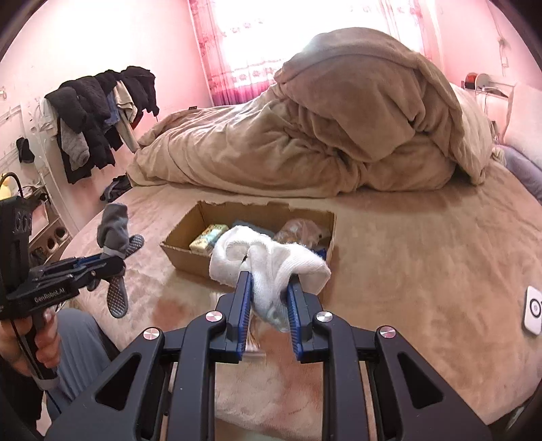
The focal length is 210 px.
**Question:** Locate a tan bedspread with one point.
**Answer:** (x=423, y=258)

**Question:** What's the length of the vector from the spot at pixel (x=107, y=179) to the heaped brown duvet at (x=322, y=136)? Round it. Say it as you would aloud.
**Answer:** two hundred centimetres

**Question:** please estimate depth for the spot at pixel (x=289, y=104)
Round it. Say it as you would aloud.
**Answer:** forty-six centimetres

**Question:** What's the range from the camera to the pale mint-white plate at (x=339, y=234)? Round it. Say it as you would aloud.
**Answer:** not in frame

**Question:** does the grey sock at (x=113, y=229) exceed 40 centimetres in distance from the camera
**Answer:** no

**Question:** Range to the yellowish packet? Round it. Say it as you would aloud.
**Answer:** thirty-four centimetres

